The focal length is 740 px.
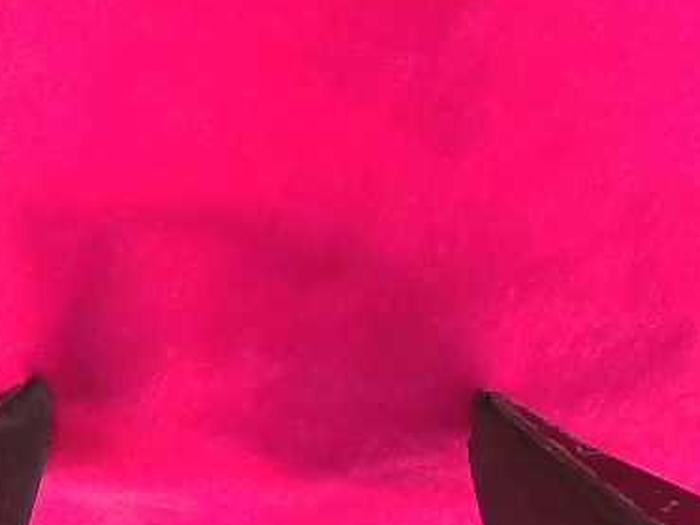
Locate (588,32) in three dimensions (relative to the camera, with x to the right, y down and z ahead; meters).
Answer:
(0.039, -0.038, 0.129)

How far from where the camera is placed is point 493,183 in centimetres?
13.6

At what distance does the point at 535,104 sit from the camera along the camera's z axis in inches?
5.20

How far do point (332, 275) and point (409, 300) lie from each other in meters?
0.016

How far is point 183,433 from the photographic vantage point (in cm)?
14.7

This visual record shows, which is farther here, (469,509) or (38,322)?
(469,509)

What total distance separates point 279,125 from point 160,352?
0.050m

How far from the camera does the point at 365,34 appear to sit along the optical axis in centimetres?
12.7

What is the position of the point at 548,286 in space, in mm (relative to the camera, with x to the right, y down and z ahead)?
(37, 5, 142)

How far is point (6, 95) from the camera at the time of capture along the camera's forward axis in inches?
4.87

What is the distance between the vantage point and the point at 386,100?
130 mm

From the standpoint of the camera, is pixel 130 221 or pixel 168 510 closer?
pixel 130 221

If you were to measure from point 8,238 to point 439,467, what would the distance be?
98 mm

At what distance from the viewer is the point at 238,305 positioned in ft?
0.457

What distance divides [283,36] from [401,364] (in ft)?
0.212

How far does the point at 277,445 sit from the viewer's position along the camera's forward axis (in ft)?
0.491

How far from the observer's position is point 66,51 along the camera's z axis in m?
0.123

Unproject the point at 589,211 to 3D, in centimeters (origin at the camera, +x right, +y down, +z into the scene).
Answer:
(4.3, -0.9, 13.9)

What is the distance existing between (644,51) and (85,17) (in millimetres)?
94

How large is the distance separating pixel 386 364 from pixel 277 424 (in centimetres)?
2.6
